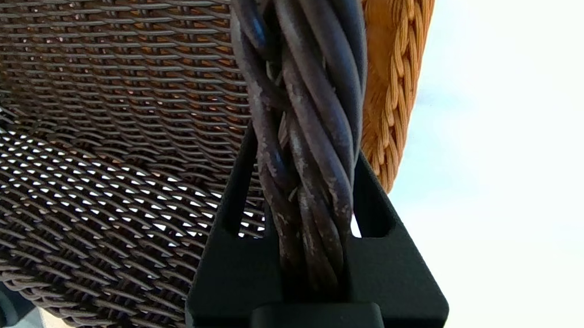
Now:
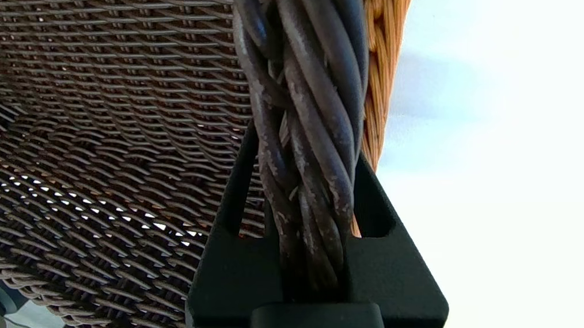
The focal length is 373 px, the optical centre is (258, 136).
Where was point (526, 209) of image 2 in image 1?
[525, 205]
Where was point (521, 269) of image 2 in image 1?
[523, 266]
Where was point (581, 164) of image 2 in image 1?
[570, 161]
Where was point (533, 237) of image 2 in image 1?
[532, 233]
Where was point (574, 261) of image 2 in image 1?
[570, 256]
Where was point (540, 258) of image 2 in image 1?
[540, 254]
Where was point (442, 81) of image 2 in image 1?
[447, 87]
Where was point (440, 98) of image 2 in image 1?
[446, 102]
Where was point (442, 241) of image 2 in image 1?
[449, 240]
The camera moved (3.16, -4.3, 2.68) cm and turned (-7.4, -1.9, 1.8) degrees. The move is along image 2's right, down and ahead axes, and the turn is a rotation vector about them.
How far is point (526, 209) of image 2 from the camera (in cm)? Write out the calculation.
In image 1: (525, 205)
Lens distortion: small
With the camera's turn undone = (525, 205) rotated by (7.4, 1.9, -1.8) degrees = (542, 149)
Disparity in y = 149 - 209 = -60 px
Pixels from centre = 149 - 136 = 13 px
Depth = (focal length × move down - pixels from centre × move ahead) / disparity = (373 × (-4.3) - 13 × 2.68) / (-60) = (-1603.9 - 34.84) / (-60) = -1638.74 / (-60) = 27.3 cm
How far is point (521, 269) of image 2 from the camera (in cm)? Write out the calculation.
In image 1: (523, 266)
Lens distortion: small
With the camera's turn undone = (523, 266) rotated by (7.4, 1.9, -1.8) degrees = (536, 208)
Disparity in y = 208 - 269 = -61 px
Pixels from centre = 208 - 136 = 72 px
Depth = (focal length × move down - pixels from centre × move ahead) / disparity = (373 × (-4.3) - 72 × 2.68) / (-61) = (-1603.9 - 192.96) / (-61) = -1796.86 / (-61) = 29.5 cm
